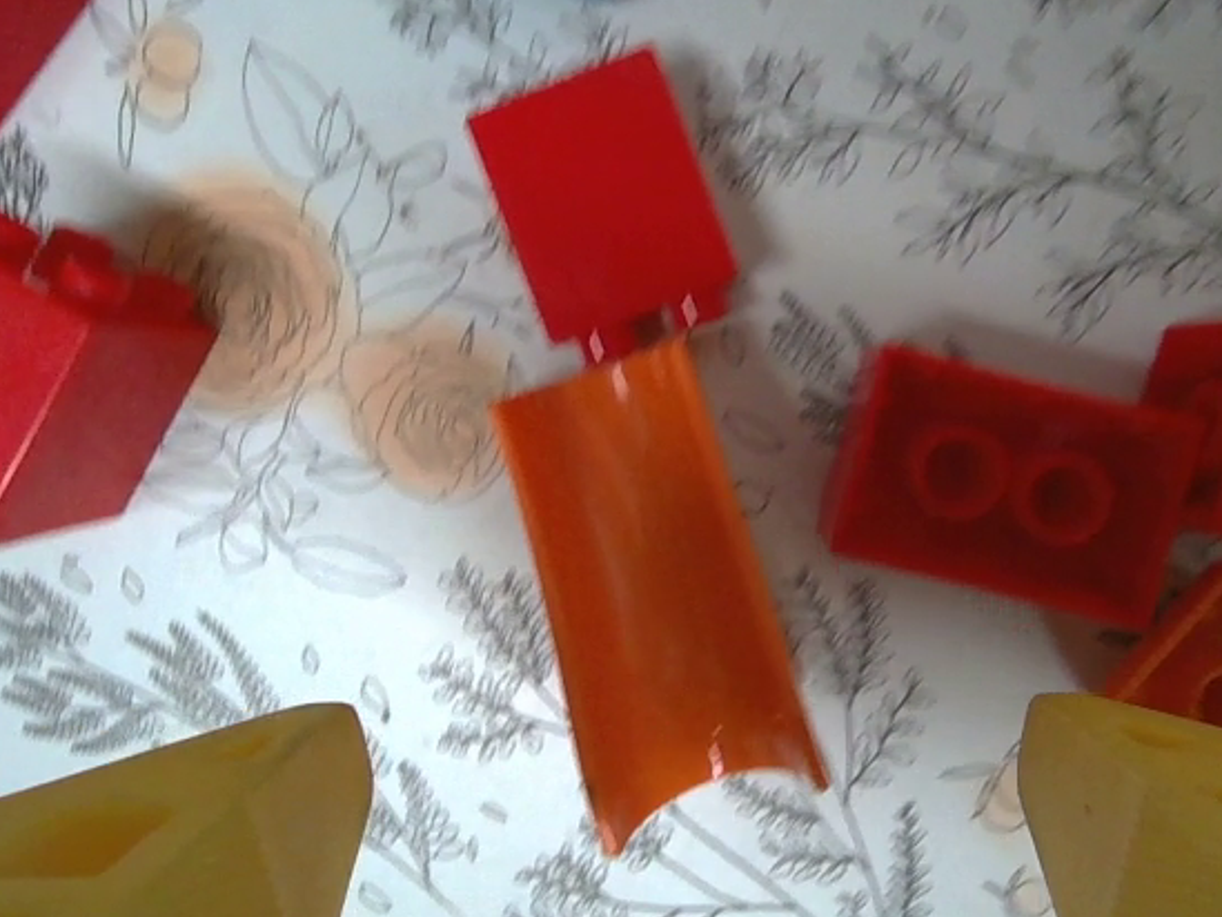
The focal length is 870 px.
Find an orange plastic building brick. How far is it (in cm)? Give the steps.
Pixel: (675, 671)
Edges: (579, 377), (705, 780)
Span in pixels = √((705 − 579)² + (780 − 377)²) = 422 px
Real span ≈ 6.2 cm
Distance = focal length × real span / span in pixels = 870 × 6.2 / 422 = 12.8 cm
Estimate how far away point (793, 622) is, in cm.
15.0
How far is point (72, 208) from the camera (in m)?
0.151
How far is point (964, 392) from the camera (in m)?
0.126
